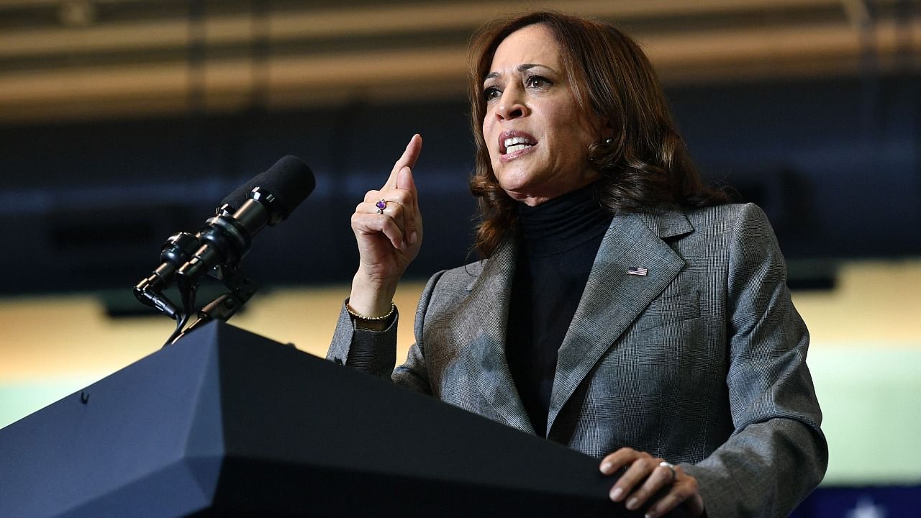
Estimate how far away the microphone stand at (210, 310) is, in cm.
732.8
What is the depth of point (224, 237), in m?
7.329
